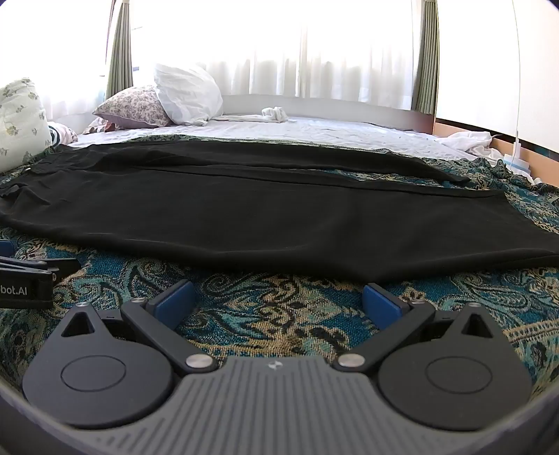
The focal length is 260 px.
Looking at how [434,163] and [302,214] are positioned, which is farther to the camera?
[434,163]

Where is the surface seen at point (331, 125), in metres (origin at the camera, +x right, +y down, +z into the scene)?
(0.266, -0.468, 1.201)

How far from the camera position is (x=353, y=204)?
269 mm

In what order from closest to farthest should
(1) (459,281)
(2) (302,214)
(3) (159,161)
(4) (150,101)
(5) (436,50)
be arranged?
(1) (459,281)
(2) (302,214)
(3) (159,161)
(4) (150,101)
(5) (436,50)

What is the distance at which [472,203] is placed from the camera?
303mm

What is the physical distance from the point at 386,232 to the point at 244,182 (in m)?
0.180

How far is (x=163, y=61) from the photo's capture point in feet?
3.232

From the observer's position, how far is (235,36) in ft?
4.721

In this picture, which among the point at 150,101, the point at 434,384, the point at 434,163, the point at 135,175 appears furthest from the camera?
the point at 150,101

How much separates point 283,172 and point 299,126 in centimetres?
81.2

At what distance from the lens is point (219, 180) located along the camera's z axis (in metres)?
0.325

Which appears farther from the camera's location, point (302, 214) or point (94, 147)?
point (94, 147)

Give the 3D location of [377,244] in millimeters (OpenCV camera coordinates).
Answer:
(80, 18, 199)

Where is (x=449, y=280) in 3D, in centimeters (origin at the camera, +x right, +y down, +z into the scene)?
(12.7, 4.3, 15.9)

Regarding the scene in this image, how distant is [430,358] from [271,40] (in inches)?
73.44

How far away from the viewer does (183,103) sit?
1.039 metres

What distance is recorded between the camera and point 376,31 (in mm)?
1357

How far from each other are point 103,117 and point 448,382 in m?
1.468

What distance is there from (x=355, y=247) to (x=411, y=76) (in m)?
1.871

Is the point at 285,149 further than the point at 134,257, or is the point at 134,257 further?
the point at 285,149

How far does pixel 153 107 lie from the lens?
3.461 ft

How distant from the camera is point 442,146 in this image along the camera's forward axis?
0.832 metres

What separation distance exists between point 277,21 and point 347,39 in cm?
48.5
